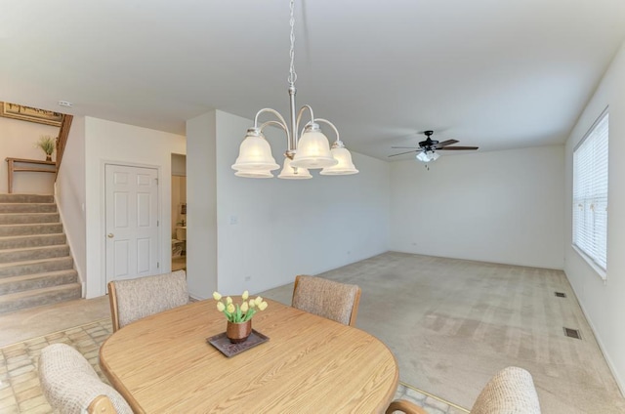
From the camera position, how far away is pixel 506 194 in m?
6.50

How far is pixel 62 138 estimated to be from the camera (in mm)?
4848

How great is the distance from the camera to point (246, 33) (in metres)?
2.09

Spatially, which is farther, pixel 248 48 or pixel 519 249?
pixel 519 249

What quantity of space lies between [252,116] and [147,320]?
303 cm

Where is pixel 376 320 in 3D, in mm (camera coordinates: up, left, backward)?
(-1334, -750, -3400)

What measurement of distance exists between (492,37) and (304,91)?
1.73 meters

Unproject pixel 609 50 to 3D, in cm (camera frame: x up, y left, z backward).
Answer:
(127, -241, -235)

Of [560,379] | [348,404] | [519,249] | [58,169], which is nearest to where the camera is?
[348,404]

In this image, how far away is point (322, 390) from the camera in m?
1.07

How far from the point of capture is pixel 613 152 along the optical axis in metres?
2.57

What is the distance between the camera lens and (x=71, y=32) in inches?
81.8

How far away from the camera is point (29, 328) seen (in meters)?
3.13

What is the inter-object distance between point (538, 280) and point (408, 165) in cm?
390

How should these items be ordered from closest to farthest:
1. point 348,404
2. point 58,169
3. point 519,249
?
point 348,404 < point 58,169 < point 519,249

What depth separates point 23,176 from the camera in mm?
5898

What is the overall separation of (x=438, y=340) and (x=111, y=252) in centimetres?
453

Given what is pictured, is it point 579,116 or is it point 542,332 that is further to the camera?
point 579,116

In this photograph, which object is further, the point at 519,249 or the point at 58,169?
the point at 519,249

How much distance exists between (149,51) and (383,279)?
463cm

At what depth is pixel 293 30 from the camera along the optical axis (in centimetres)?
205

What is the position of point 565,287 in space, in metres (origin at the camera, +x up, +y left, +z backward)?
(-1.31, -4.12, -4.72)

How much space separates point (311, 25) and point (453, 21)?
97 cm
